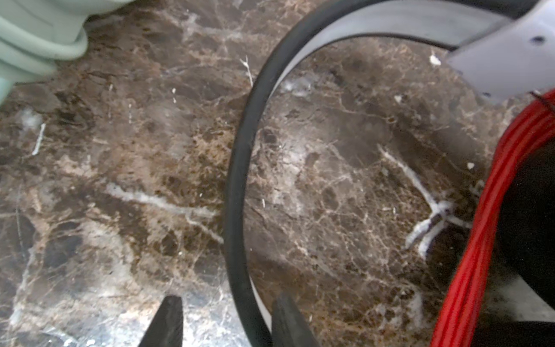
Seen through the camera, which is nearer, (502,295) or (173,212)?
(173,212)

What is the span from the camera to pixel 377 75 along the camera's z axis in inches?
6.19

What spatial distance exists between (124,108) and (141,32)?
32 mm

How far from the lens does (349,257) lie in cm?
15.3

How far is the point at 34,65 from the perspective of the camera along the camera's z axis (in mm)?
67

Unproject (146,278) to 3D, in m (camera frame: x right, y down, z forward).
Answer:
(-0.056, 0.042, 0.118)

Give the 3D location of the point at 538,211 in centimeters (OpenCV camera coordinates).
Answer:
(10.5, 1.4, 14.3)

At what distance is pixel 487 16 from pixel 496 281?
134mm

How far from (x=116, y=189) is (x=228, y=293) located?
0.07 metres

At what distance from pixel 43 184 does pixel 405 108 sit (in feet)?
0.57

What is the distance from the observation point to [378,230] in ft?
0.52

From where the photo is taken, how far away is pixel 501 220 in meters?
0.16

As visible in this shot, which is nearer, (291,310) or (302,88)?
(291,310)

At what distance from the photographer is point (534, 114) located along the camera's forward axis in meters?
0.14

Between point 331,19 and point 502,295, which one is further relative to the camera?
point 502,295

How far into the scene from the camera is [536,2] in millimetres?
111

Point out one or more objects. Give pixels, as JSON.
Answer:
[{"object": "grey headband", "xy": [241, 167]}]

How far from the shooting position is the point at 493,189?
148mm
